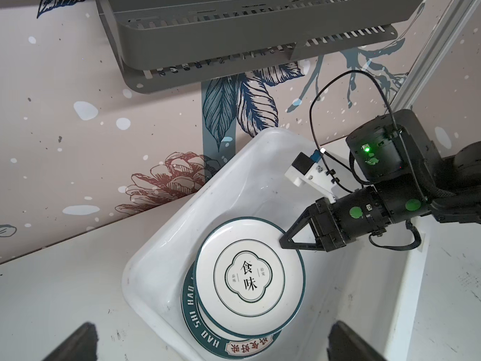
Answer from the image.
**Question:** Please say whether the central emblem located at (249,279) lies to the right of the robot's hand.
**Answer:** Yes.

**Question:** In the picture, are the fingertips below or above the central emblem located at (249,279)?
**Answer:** Below.

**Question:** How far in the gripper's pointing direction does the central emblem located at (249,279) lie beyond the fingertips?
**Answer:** 23.7 centimetres.

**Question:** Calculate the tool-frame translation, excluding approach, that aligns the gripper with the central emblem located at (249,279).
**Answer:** Right 6.7 centimetres, down 20.9 centimetres.

